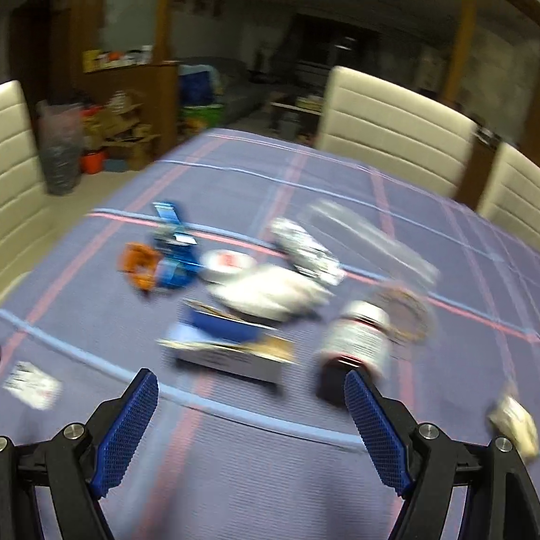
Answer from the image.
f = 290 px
### If the white card at x=36, y=388 were pushed sideways toward the image's nearest edge, would it go left or right?
(a) left (b) right
(a)

### Reading the objects left to right like words in a sentence, does the white lid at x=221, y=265 come before or after the white card at x=36, y=388?
(a) before (b) after
(b)

### Applying a synthetic depth-of-field filter focused right near the lens, which would lose less detail, the white lid or the white card at x=36, y=388?
(a) the white card (b) the white lid
(a)

